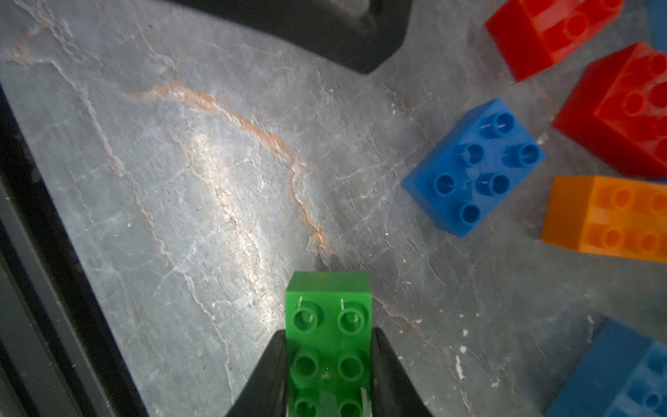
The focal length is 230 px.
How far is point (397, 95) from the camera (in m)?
0.114
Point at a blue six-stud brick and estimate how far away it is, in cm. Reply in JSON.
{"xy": [487, 154], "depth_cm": 9.9}
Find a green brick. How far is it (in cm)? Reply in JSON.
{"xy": [327, 299], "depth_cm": 8.3}
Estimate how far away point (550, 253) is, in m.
0.123
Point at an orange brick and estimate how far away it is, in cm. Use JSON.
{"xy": [594, 209], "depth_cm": 10.2}
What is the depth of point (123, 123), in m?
0.114
